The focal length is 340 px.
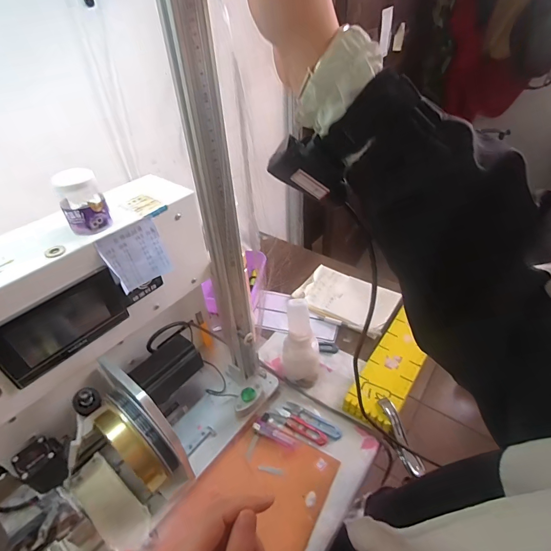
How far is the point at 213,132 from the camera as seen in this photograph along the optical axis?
351mm

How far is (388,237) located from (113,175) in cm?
59.7

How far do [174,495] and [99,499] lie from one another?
0.354ft

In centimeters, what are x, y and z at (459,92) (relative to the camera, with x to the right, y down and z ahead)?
(91.0, -90.5, 169.1)

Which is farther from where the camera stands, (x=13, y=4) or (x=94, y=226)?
(x=13, y=4)

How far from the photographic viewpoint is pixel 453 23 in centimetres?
154.2

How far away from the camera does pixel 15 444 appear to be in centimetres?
43.3

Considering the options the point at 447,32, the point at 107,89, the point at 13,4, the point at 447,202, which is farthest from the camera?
the point at 447,32

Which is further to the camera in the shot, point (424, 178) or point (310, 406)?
point (310, 406)

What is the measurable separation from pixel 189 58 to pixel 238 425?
0.50 meters

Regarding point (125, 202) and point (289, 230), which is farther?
point (289, 230)

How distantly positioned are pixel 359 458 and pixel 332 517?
0.09 meters

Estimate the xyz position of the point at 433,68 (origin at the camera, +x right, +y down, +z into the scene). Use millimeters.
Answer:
(733, -958, 1582)

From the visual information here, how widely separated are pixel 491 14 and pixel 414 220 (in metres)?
1.73

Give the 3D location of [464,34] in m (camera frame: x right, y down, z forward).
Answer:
(0.845, -1.076, 1.527)

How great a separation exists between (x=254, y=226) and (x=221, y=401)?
0.48 m

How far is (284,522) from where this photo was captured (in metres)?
0.45

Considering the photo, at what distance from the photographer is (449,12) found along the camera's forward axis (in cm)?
153.7

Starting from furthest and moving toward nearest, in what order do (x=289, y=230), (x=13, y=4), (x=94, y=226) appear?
(x=289, y=230)
(x=13, y=4)
(x=94, y=226)

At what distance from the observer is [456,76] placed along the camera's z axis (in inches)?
65.47

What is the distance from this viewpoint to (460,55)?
1587 mm

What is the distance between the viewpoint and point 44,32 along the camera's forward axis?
1.786ft

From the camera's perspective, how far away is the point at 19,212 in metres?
0.61
